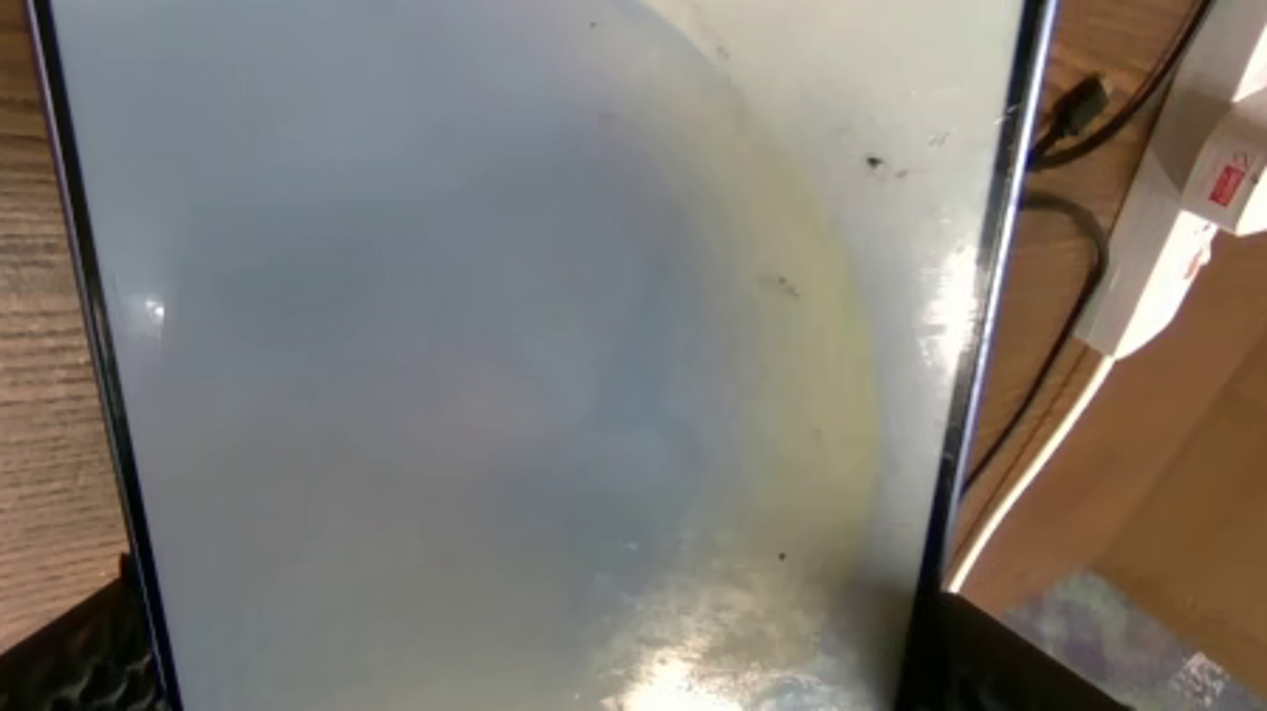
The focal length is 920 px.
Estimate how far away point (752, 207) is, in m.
0.072
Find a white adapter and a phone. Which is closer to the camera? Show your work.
White adapter: pixel (1248, 134), depth ≈ 35.6 cm
Phone: pixel (540, 77), depth ≈ 6.9 cm
Compare the depths: 6.9 < 35.6
Answer: phone
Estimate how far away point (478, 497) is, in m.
0.081
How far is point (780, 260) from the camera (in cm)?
7.4
